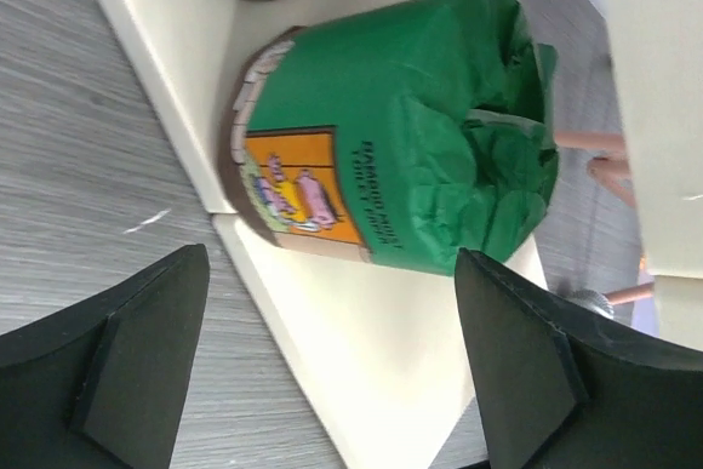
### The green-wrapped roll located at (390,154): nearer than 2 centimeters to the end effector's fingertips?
No.

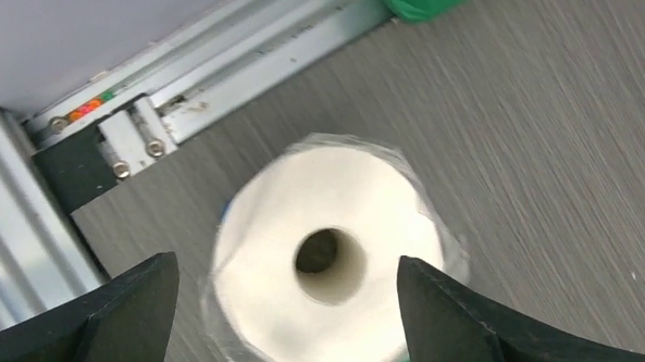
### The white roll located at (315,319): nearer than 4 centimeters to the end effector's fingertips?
No.

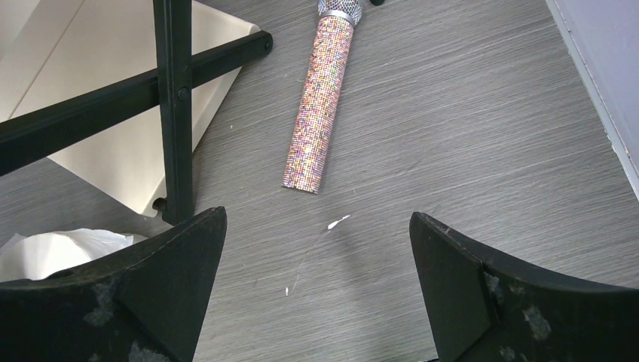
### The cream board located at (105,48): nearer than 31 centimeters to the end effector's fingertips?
No.

